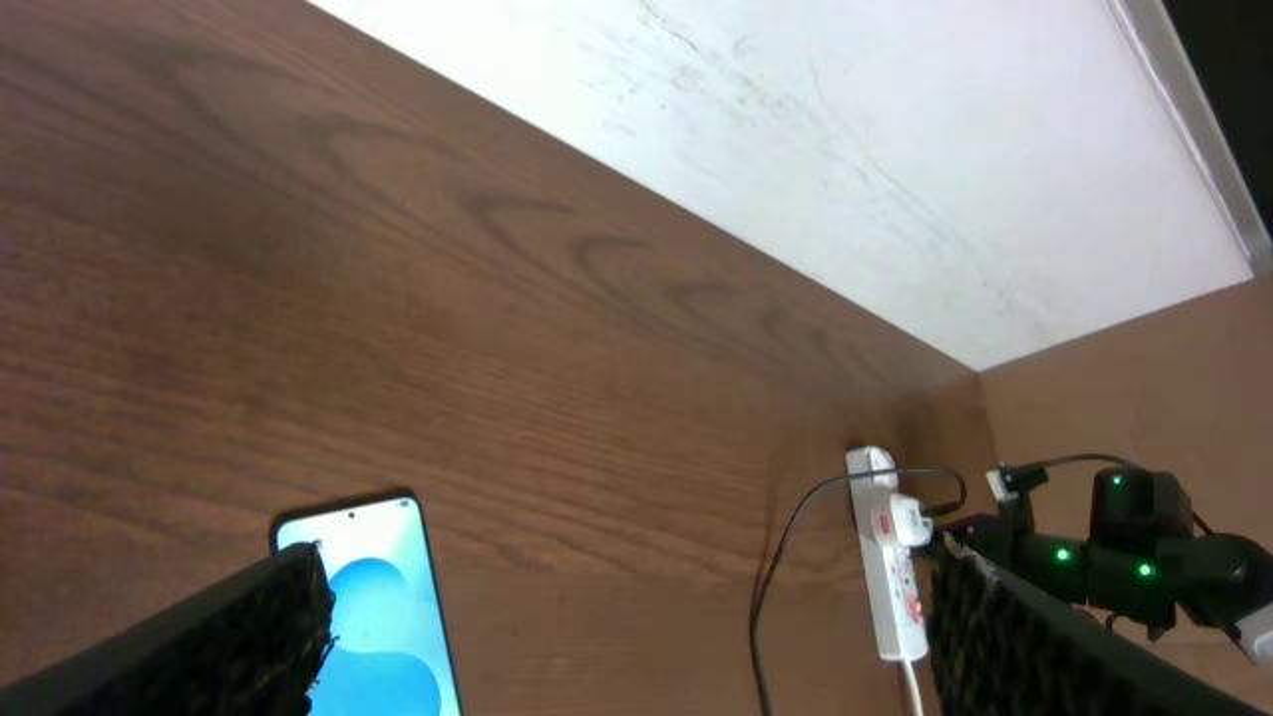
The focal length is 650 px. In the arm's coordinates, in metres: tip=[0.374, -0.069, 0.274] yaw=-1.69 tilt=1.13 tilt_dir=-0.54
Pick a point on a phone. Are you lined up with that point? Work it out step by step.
Phone: pixel (386, 675)
Spot straight below the gripper: (214, 670)
Gap right in the image ≈ 0.072 m
Gap up in the image ≈ 0.002 m
Image right, in the arm's axes = (cos(yaw), sin(yaw)) = (cos(-1.69), sin(-1.69)) = (-0.119, -0.993)
Image up, in the arm's axes = (-sin(yaw), cos(yaw)) = (0.993, -0.119)
Move = gap right * image right + gap up * image up = 0.072 * (-0.119, -0.993) + 0.002 * (0.993, -0.119) = (-0.007, -0.072) m
New position = tip + move = (0.374, -0.069) + (-0.007, -0.072) = (0.367, -0.141) m
Distance to move = sqrt((-0.007)^2 + (-0.072)^2) = 0.072 m
Lined up (within 0.02 m)? 0.072 >= 0.02, so no
